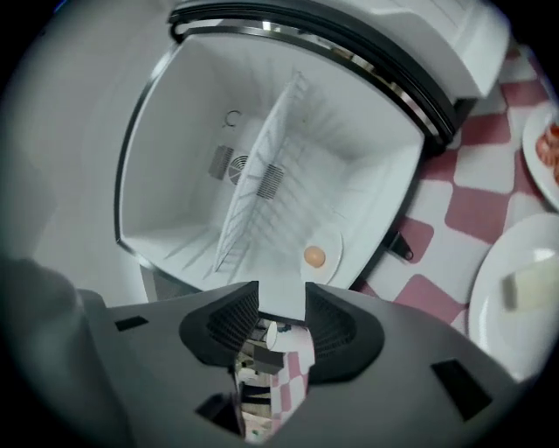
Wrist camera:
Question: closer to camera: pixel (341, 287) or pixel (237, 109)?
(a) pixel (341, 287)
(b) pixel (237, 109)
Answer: a

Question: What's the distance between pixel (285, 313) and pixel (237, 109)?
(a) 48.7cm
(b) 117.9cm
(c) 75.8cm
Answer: a

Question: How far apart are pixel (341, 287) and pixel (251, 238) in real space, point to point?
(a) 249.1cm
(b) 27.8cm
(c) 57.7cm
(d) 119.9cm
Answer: b

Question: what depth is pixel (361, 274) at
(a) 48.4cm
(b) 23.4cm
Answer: b

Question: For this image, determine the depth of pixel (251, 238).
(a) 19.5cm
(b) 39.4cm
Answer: b

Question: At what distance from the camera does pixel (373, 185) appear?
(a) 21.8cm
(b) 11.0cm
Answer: a

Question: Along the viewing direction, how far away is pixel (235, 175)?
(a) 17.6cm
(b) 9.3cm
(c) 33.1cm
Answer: c

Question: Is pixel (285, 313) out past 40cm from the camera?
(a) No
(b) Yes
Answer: a

